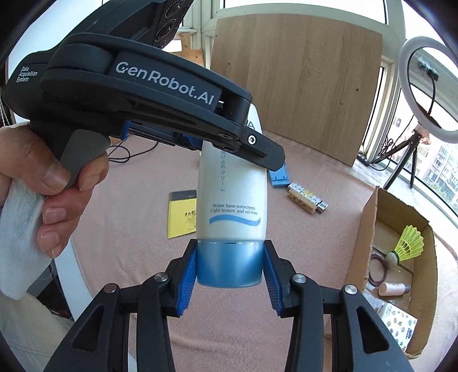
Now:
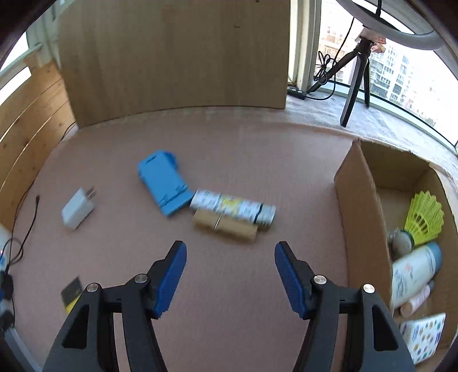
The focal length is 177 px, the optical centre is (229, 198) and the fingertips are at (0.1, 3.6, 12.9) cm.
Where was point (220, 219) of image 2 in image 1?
[301, 197]
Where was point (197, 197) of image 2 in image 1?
[292, 184]
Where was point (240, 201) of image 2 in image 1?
[312, 194]
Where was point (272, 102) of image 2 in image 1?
[346, 159]
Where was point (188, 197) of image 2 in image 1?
[287, 182]
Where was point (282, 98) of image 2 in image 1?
[352, 159]
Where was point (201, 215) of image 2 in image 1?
[292, 191]
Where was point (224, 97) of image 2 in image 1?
[319, 145]
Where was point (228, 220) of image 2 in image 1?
[305, 198]
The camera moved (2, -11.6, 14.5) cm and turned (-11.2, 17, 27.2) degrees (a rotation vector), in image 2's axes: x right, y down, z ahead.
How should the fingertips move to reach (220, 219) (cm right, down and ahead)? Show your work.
Match in image 1: (301, 197)
Lens distortion: small
Corrected for the turn = (301, 197) rotated by (11.2, -17, -27.2) degrees = (232, 144)
Disparity in y = 144 - 219 = -75 px
Pixels from centre = 144 - 198 = -54 px
Depth = (focal length * move down - pixels from centre * move ahead) / disparity = (177 * (-11.6) - (-54) * 14.5) / (-75) = (-2053.2 - (-783)) / (-75) = -1270.2 / (-75) = 16.9 cm
Right of the camera = (x - centre x) * depth / focal length = (220 - 229) * 16.9 / 177 = -0.9 cm
Down from the camera = (y - centre y) * depth / focal length = (219 - 198) * 16.9 / 177 = 2.0 cm
From the fingertips = (right, down, depth) - fingertips = (-0.9, 2.0, 16.9) - (0.1, 3.6, 12.9) = (-1.0, -1.6, 4.0) cm
Would closing now pinch that exact spot? no
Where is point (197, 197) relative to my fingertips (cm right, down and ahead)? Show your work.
Match in image 1: (292, 184)
Lens distortion: small
Corrected for the turn = (292, 184) rotated by (11.2, -17, -27.2) degrees = (219, 135)
Disparity in y = 135 - 197 = -62 px
Pixels from centre = 135 - 198 = -63 px
Depth = (focal length * move down - pixels from centre * move ahead) / disparity = (177 * (-11.6) - (-63) * 14.5) / (-62) = (-2053.2 - (-913.5)) / (-62) = -1139.7 / (-62) = 18.4 cm
Right of the camera = (x - centre x) * depth / focal length = (197 - 229) * 18.4 / 177 = -3.3 cm
Down from the camera = (y - centre y) * depth / focal length = (197 - 198) * 18.4 / 177 = -0.1 cm
From the fingertips = (right, down, depth) - fingertips = (-3.3, -0.1, 18.4) - (0.1, 3.6, 12.9) = (-3.4, -3.7, 5.5) cm
Would closing now pinch that exact spot? no
